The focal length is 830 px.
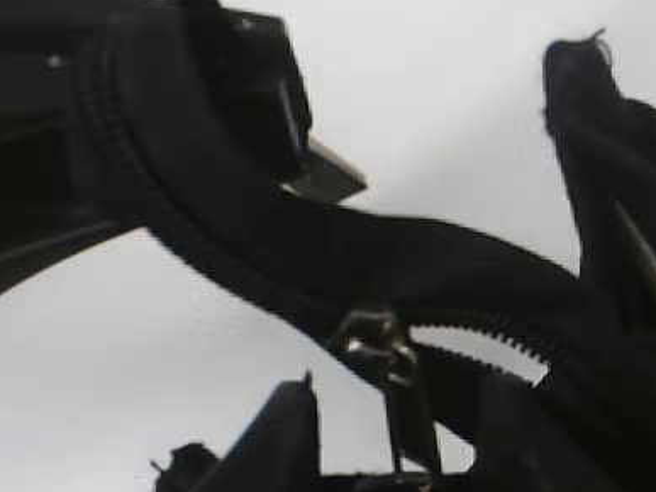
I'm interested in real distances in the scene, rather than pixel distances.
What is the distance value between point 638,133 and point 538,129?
0.697ft

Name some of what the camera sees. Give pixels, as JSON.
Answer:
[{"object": "zipper", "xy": [377, 345]}]

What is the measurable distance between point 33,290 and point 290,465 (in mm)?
358

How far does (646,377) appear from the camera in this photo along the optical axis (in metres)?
0.109

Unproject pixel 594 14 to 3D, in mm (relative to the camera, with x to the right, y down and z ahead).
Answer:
(117, -101, 361)

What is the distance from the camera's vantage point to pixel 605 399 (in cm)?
11.0

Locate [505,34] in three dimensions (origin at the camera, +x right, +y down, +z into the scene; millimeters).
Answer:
(80, -95, 374)

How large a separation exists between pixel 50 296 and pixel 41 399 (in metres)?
0.052

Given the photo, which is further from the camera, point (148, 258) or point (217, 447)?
point (148, 258)

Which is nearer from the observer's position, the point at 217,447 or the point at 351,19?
the point at 217,447

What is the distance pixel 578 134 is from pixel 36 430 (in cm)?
32.3

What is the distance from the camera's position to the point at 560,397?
11.3 centimetres

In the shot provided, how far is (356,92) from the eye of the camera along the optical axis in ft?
1.292

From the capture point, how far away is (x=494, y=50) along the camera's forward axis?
37.3cm

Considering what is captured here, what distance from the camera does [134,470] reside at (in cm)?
35.7

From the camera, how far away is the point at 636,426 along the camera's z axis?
0.355 feet

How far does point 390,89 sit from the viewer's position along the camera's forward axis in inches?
15.24
